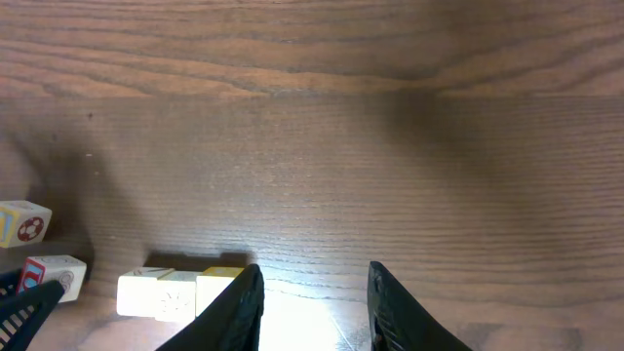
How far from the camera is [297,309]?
25.7 cm

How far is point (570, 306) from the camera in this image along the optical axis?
0.241 meters

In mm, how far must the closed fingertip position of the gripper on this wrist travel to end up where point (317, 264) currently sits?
168

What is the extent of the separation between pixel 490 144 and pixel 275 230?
0.187 meters

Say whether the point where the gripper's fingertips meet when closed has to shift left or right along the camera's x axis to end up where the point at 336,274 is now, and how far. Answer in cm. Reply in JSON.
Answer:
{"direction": "right", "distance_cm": 2.3}

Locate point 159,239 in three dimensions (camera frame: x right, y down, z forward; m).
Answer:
(-0.128, 0.056, 0.269)

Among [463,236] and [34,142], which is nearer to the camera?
[463,236]

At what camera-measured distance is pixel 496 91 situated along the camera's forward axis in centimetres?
25.4

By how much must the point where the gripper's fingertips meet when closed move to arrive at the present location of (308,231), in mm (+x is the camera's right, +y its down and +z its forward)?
(0, 12, 165)

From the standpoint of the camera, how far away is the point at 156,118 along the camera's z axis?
275mm

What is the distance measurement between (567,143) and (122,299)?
0.366 meters

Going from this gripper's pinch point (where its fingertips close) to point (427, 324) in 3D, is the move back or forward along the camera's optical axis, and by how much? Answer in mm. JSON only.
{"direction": "back", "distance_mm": 32}

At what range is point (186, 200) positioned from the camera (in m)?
0.269

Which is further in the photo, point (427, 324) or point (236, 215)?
point (236, 215)

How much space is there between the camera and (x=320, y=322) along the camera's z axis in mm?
255

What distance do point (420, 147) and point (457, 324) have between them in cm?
14.2

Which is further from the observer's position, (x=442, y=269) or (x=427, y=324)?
(x=442, y=269)

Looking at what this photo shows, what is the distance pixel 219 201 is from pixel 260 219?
38 mm

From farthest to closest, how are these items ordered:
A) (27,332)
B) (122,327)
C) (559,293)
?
(122,327) > (559,293) > (27,332)

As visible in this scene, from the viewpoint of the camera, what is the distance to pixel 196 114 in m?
0.272

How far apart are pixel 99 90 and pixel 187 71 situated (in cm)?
8.2

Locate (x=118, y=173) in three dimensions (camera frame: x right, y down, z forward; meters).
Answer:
(-0.166, -0.001, 0.275)

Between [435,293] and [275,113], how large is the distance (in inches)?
7.68

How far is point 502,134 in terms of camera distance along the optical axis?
252 mm

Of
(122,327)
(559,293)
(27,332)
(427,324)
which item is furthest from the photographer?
(122,327)

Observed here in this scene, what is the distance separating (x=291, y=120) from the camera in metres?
0.266

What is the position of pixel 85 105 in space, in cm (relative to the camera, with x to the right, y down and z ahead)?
(-20.0, -6.1, 28.1)
